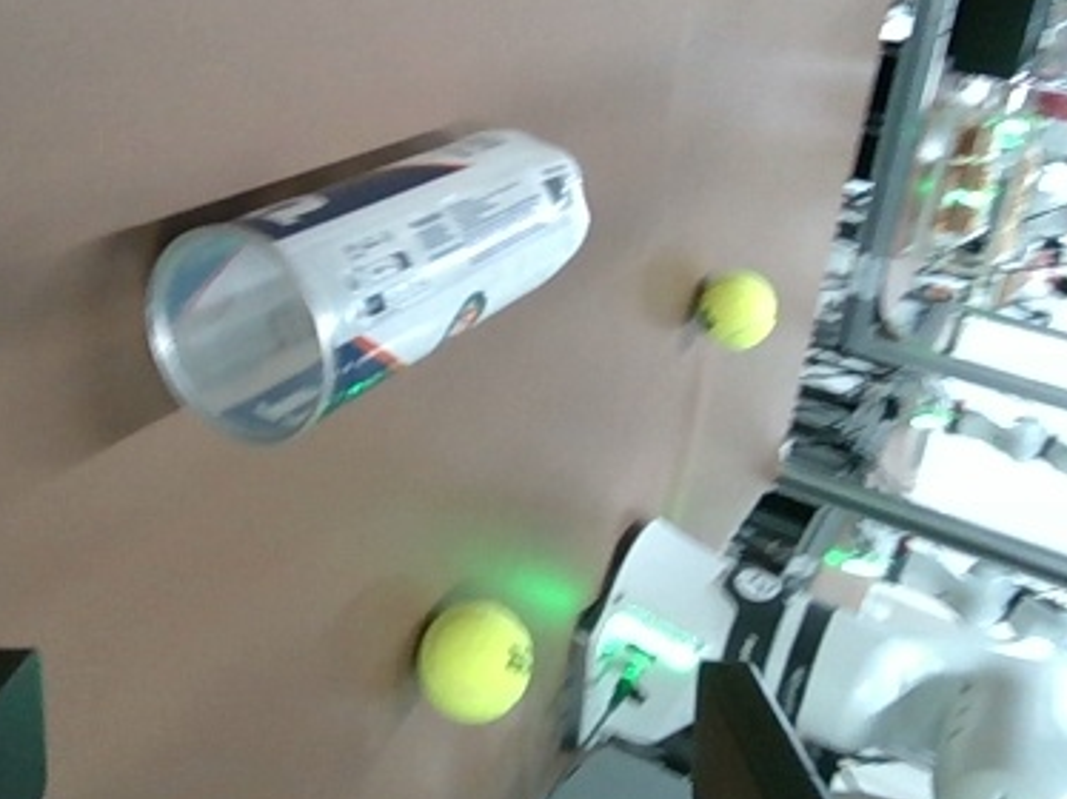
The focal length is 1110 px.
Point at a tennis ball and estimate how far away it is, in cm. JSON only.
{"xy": [477, 646], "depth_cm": 63.2}
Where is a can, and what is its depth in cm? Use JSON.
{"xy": [332, 306], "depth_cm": 35.7}
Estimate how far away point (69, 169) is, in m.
0.330
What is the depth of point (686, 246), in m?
0.915
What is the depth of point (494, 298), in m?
0.447
